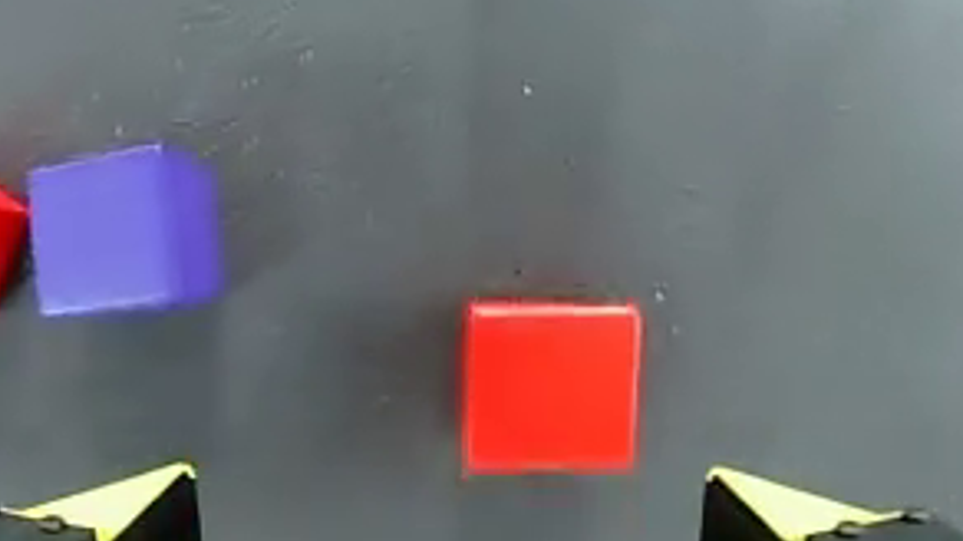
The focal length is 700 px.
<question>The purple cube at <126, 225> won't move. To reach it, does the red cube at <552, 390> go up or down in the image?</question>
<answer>up</answer>
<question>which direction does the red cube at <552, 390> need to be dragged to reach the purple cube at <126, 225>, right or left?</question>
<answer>left</answer>
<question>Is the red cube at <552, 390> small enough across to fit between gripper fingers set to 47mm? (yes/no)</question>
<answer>yes</answer>
